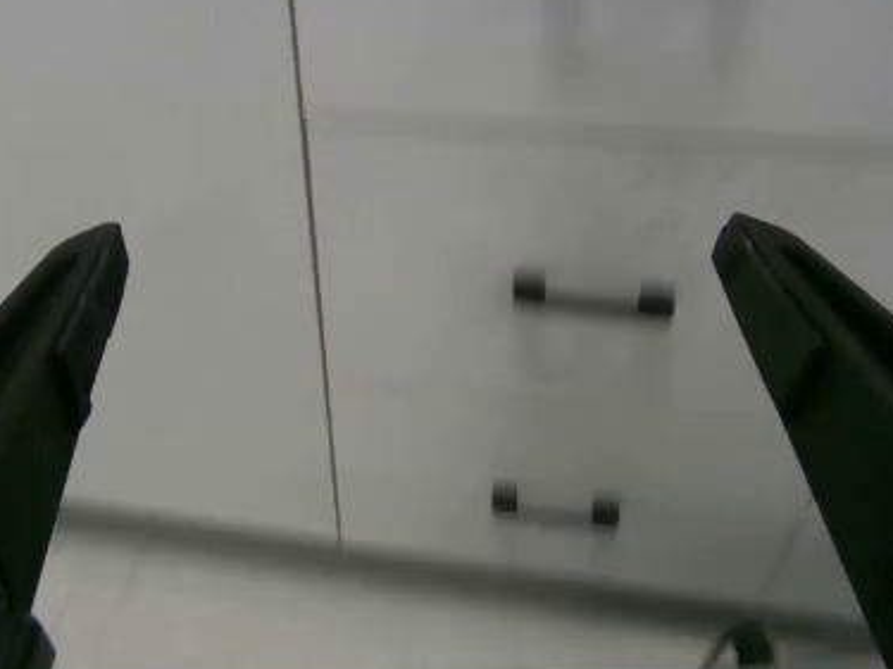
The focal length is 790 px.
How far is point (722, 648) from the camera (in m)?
0.713
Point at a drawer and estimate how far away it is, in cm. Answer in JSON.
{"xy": [846, 41], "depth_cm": 38.2}
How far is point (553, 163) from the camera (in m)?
0.450
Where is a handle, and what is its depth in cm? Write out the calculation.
Pixel: (651, 305)
Edge pixels: (514, 288), (675, 303)
Size in the image = sqrt((675 - 514)^2 + (303 - 288)^2) = 162 px
Actual size ≈ 9.9 cm
Depth = focal length * actual size / size in the image = 790 * 9.9 / 162 = 48.3 cm
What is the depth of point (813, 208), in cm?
43.4
